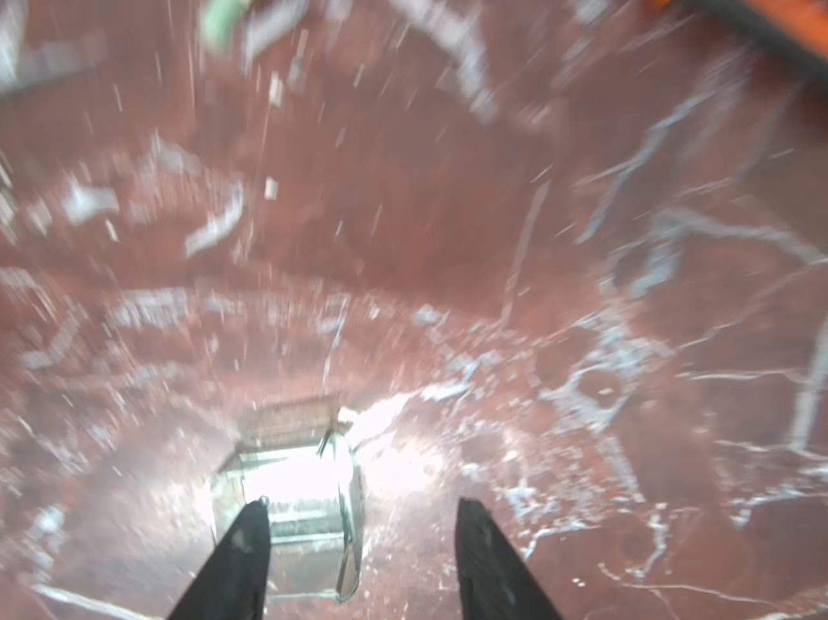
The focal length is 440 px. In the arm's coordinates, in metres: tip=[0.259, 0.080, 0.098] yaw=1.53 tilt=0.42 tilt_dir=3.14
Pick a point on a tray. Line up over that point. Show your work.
Tray: pixel (288, 498)
Spot straight below the gripper: (366, 385)
Gap right in the image ≈ -0.036 m
Gap up in the image ≈ -0.051 m
Image right, in the arm's axes = (cos(yaw), sin(yaw)) = (cos(1.53), sin(1.53)) = (0.041, 0.999)
Image up, in the arm's axes = (-sin(yaw), cos(yaw)) = (-0.999, 0.041)
Move = gap right × image right + gap up × image up = -0.036 × (0.041, 0.999) + (-0.051) × (-0.999, 0.041) = (0.049, -0.038) m
New position = tip + move = (0.259, 0.080) + (0.049, -0.038) = (0.308, 0.042) m
Length of the move = √(0.049² + (-0.038)²) = 0.062 m
Lined up to begin with (within 0.02 m)? 0.062 ≥ 0.02, so no
